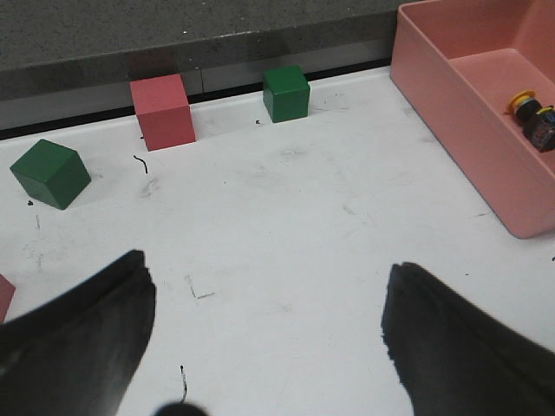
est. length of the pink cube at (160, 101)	3 in
